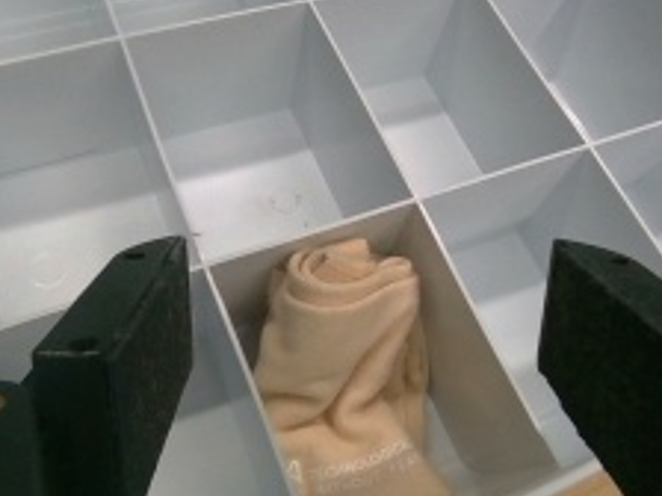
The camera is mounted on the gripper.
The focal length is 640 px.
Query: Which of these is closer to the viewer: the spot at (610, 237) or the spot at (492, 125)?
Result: spot at (610, 237)
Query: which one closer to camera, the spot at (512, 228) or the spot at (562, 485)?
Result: spot at (562, 485)
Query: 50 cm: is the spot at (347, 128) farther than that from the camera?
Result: no
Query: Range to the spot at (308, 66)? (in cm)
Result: 22.2
